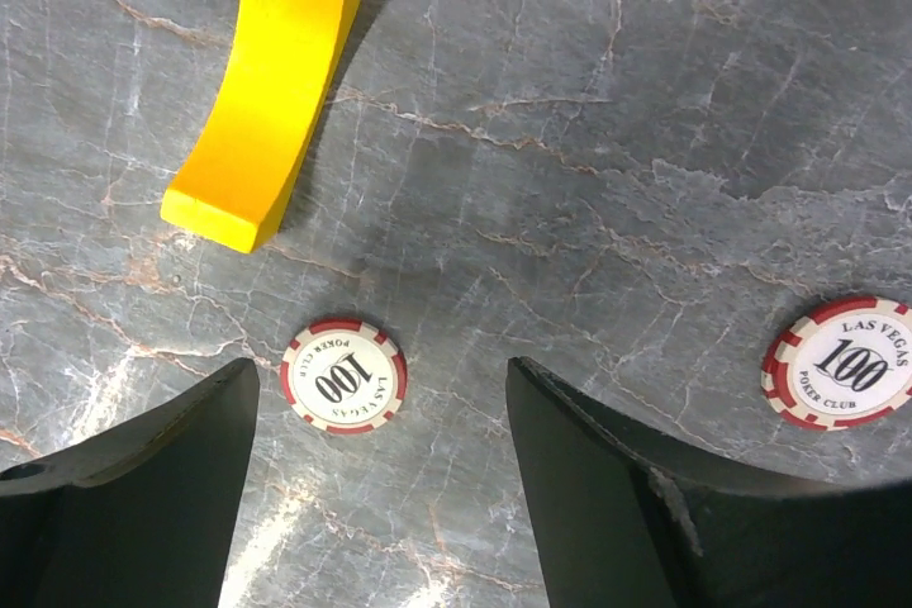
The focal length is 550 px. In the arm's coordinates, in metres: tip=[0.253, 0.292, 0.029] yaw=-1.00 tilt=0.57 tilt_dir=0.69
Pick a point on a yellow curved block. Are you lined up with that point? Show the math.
Yellow curved block: pixel (231, 186)
Where the gripper would land: (388, 342)
Error right in the picture ≈ -0.038 m
Error up in the picture ≈ 0.048 m
Picture right, in the arm's axes = (cos(yaw), sin(yaw)) = (cos(-1.00), sin(-1.00)) = (0.540, -0.841)
Picture up, in the arm's axes = (-sin(yaw), cos(yaw)) = (0.841, 0.540)
Move = error right × picture right + error up × picture up = -0.038 × (0.540, -0.841) + 0.048 × (0.841, 0.540) = (0.020, 0.058) m
Goal = tip + move = (0.253, 0.292) + (0.020, 0.058) = (0.273, 0.350) m
Distance to move = √(0.020² + 0.058²) = 0.061 m
Lined up (within 0.02 m)? 0.061 ≥ 0.02, so no
